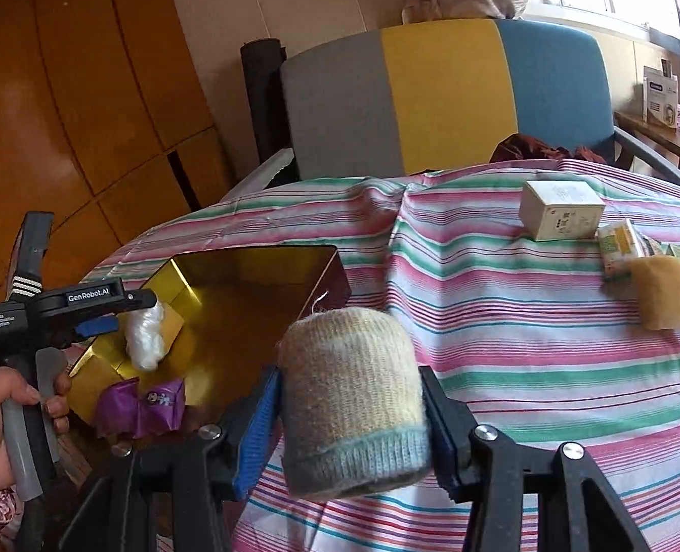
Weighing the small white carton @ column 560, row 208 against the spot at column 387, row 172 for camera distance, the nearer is the small white carton @ column 560, row 208.
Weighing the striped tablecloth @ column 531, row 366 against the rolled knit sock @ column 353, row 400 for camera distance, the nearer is the rolled knit sock.
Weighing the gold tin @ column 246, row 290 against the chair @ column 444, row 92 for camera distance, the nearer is the gold tin.
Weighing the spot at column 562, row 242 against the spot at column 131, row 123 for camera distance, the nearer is the spot at column 562, row 242.
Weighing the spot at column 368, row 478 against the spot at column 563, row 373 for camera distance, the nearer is the spot at column 368, row 478.
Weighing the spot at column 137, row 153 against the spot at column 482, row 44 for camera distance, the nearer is the spot at column 482, row 44.
